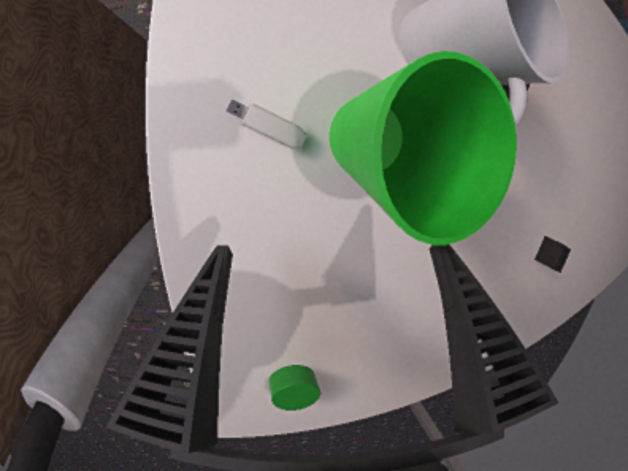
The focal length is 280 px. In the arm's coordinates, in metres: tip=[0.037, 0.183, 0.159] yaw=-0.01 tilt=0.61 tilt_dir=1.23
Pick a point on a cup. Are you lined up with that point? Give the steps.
Cup: at (430, 146)
Spot straight below the gripper: (306, 210)
Offset right in the image ≈ 0.072 m
Offset up in the image ≈ 0.044 m
Image right, in the arm's axes = (cos(yaw), sin(yaw)) = (cos(-0.01), sin(-0.01)) = (1.000, -0.010)
Image up, in the arm's axes = (-sin(yaw), cos(yaw)) = (0.010, 1.000)
Move = offset right * image right + offset up * image up = 0.072 * (1.000, -0.010) + 0.044 * (0.010, 1.000) = (0.072, 0.043) m
Goal = tip + move = (0.037, 0.183) + (0.072, 0.043) = (0.109, 0.226) m
Distance to move = sqrt(0.072^2 + 0.043^2) = 0.084 m
Lined up (within 0.02 m)? 0.084 >= 0.02, so no
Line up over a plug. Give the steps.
Plug: at (268, 124)
Spot straight below the gripper: (306, 210)
Offset right in the image ≈ -0.024 m
Offset up in the image ≈ 0.057 m
Image right, in the arm's axes = (cos(yaw), sin(yaw)) = (cos(-0.01), sin(-0.01)) = (1.000, -0.010)
Image up, in the arm's axes = (-sin(yaw), cos(yaw)) = (0.010, 1.000)
Move = offset right * image right + offset up * image up = -0.024 * (1.000, -0.010) + 0.057 * (0.010, 1.000) = (-0.023, 0.057) m
Goal = tip + move = (0.037, 0.183) + (-0.023, 0.057) = (0.014, 0.240) m
Distance to move = sqrt((-0.023)^2 + 0.057^2) = 0.061 m
Lined up already (within 0.02 m)? 0.061 >= 0.02, so no
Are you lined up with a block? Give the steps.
Block: at (552, 254)
Spot straight below the gripper: (306, 210)
Offset right in the image ≈ 0.303 m
Offset up in the image ≈ -0.080 m
Image right, in the arm's axes = (cos(yaw), sin(yaw)) = (cos(-0.01), sin(-0.01)) = (1.000, -0.010)
Image up, in the arm's axes = (-sin(yaw), cos(yaw)) = (0.010, 1.000)
Move = offset right * image right + offset up * image up = 0.303 * (1.000, -0.010) + (-0.080) * (0.010, 1.000) = (0.302, -0.083) m
Goal = tip + move = (0.037, 0.183) + (0.302, -0.083) = (0.339, 0.100) m
Distance to move = sqrt(0.302^2 + (-0.083)^2) = 0.313 m
Lined up (within 0.02 m)? 0.313 >= 0.02, so no
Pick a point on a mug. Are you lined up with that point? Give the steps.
Mug: at (490, 29)
Spot straight below the gripper: (306, 210)
Offset right in the image ≈ 0.073 m
Offset up in the image ≈ 0.107 m
Image right, in the arm's axes = (cos(yaw), sin(yaw)) = (cos(-0.01), sin(-0.01)) = (1.000, -0.010)
Image up, in the arm's axes = (-sin(yaw), cos(yaw)) = (0.010, 1.000)
Move = offset right * image right + offset up * image up = 0.073 * (1.000, -0.010) + 0.107 * (0.010, 1.000) = (0.074, 0.106) m
Goal = tip + move = (0.037, 0.183) + (0.074, 0.106) = (0.111, 0.289) m
Distance to move = sqrt(0.074^2 + 0.106^2) = 0.129 m
Lined up (within 0.02 m)? 0.129 >= 0.02, so no
